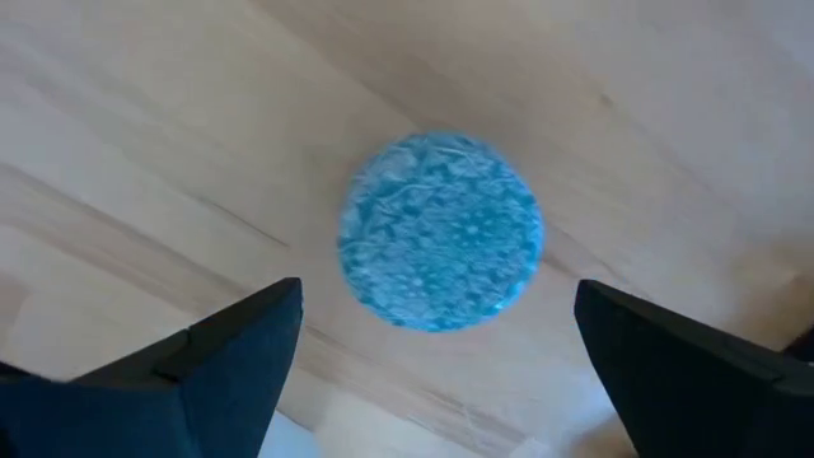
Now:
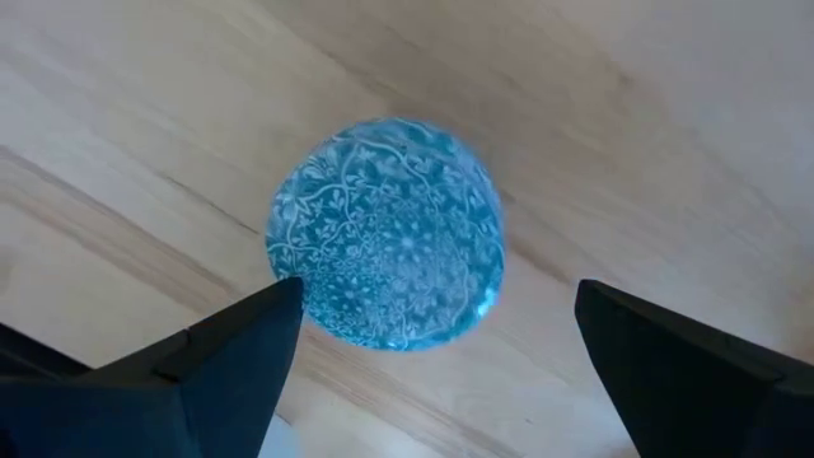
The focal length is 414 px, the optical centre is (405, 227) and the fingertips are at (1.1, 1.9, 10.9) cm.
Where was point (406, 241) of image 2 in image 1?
[471, 228]
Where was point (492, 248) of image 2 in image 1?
[535, 229]
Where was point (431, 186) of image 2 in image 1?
[493, 181]
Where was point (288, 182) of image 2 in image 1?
[367, 186]
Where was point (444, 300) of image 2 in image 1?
[496, 278]
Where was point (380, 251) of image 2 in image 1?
[448, 240]
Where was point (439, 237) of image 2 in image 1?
[497, 222]
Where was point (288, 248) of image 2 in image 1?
[364, 246]
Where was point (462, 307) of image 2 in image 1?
[511, 282]
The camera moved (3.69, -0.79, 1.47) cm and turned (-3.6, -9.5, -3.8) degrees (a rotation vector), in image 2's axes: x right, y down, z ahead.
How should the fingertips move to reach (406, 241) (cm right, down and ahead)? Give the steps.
Same point in image 1: (471, 228)
Lens distortion: small
With the camera's turn undone = (471, 228) rotated by (3.6, 9.5, 3.8) degrees = (545, 208)
Shift in x = 545 - 406 = 139 px
Pixels from centre = 545 - 405 = 140 px
Depth = (focal length * move right - pixels from centre * move ahead) / shift = (414 * 3.69 - 140 * 1.47) / 139 = (1527.66 - 205.8) / 139 = 1321.86 / 139 = 9.5 cm
Right of the camera = (x - centre x) * depth / focal length = (406 - 405) * 9.5 / 414 = 0.0 cm
Down from the camera = (y - centre y) * depth / focal length = (241 - 227) * 9.5 / 414 = 0.3 cm
From the fingertips = (right, down, depth) - fingertips = (0.0, 0.3, 9.5) - (1.1, 1.9, 10.9) = (-1.1, -1.6, -1.4) cm
Is that point where the fingertips would close? no
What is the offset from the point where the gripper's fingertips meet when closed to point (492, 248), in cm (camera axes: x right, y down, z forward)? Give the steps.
Same point in image 1: (535, 229)
Lens distortion: small
With the camera's turn undone = (535, 229) rotated by (3.6, 9.5, 3.8) degrees = (616, 214)
Shift in x = 616 - 492 = 124 px
Pixels from centre = 616 - 405 = 211 px
Depth = (focal length * move right - pixels from centre * move ahead) / shift = (414 * 3.69 - 211 * 1.47) / 124 = (1527.66 - 310.17) / 124 = 1217.49 / 124 = 9.8 cm
Right of the camera = (x - centre x) * depth / focal length = (492 - 405) * 9.8 / 414 = 2.1 cm
Down from the camera = (y - centre y) * depth / focal length = (248 - 227) * 9.8 / 414 = 0.5 cm
From the fingertips = (right, down, depth) - fingertips = (2.1, 0.5, 9.8) - (1.1, 1.9, 10.9) = (1.0, -1.4, -1.1) cm
Is that point where the fingertips would close? maybe
